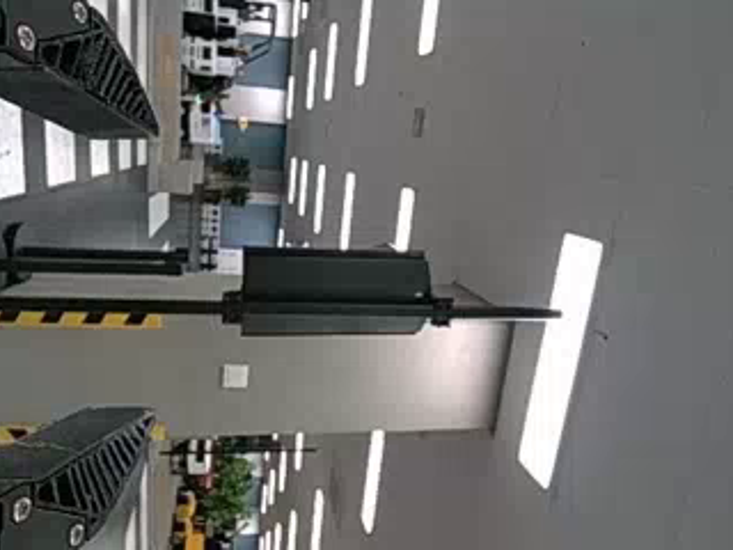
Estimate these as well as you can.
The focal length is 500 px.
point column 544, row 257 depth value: 2.57 m.
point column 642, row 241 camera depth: 1.98 m.
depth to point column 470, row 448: 3.22 m.
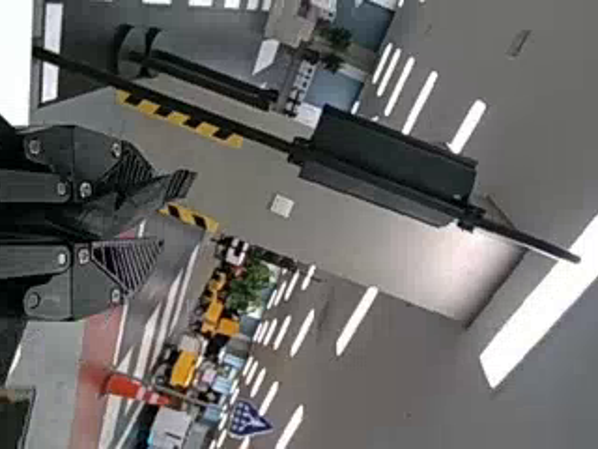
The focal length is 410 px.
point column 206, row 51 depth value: 3.50 m.
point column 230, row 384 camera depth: 10.04 m.
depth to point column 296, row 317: 8.32 m.
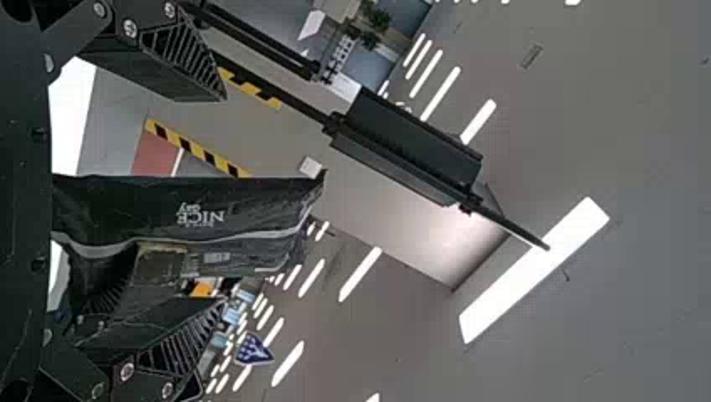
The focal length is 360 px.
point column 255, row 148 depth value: 2.43 m.
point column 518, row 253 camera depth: 2.47 m.
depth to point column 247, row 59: 2.32 m.
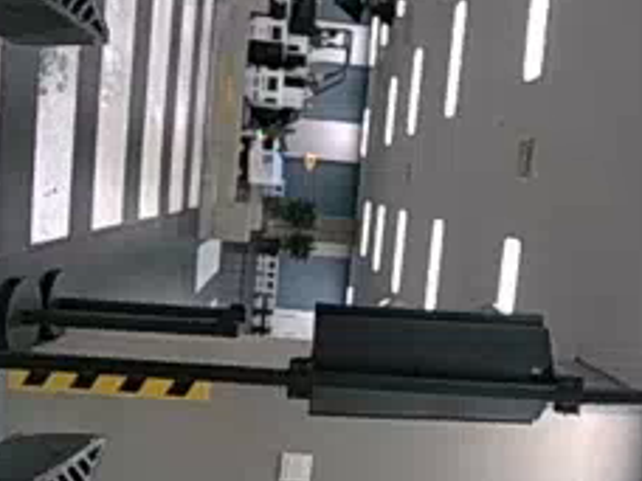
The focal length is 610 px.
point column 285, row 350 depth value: 2.55 m.
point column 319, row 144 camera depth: 11.14 m.
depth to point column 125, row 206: 3.63 m.
